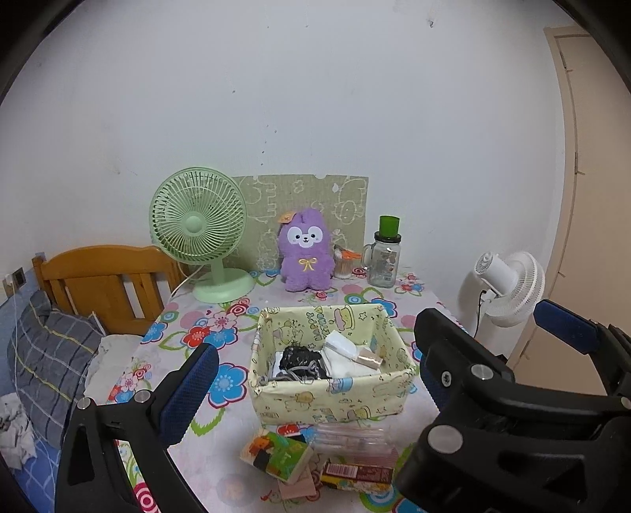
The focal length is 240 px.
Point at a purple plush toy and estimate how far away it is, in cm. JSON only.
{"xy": [303, 239], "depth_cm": 61.0}
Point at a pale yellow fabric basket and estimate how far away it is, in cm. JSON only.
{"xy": [345, 399], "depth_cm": 25.6}
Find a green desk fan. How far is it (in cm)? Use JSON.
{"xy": [198, 207], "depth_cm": 42.3}
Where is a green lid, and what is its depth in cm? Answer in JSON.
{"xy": [389, 223], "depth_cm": 57.9}
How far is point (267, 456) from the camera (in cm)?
21.2
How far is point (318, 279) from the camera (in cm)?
61.0
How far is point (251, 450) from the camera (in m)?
0.22
